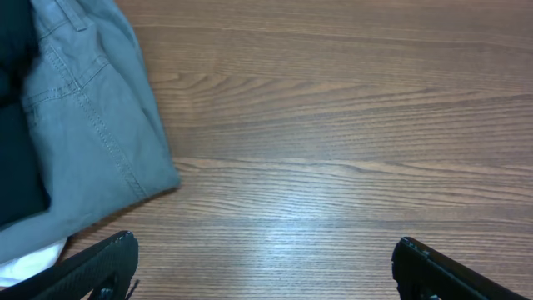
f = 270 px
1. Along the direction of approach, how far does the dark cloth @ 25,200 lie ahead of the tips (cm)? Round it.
roughly 10 centimeters
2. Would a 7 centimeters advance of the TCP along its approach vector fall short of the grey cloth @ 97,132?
yes
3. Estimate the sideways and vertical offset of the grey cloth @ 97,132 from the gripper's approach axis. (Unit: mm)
left 160 millimeters and down 24 millimeters
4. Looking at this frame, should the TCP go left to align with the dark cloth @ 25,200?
yes
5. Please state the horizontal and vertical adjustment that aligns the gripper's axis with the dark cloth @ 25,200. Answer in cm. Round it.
left 19 centimeters and down 6 centimeters
